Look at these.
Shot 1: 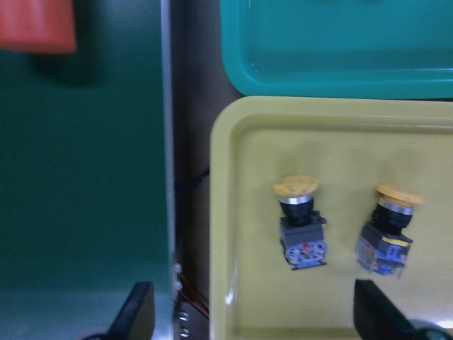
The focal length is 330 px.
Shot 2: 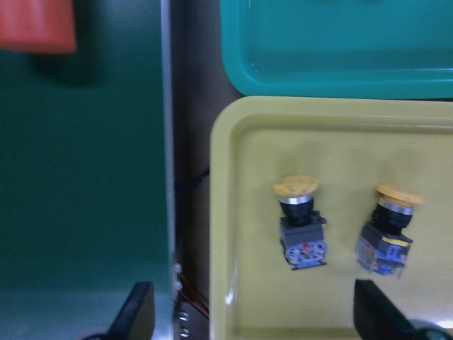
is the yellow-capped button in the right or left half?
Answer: right
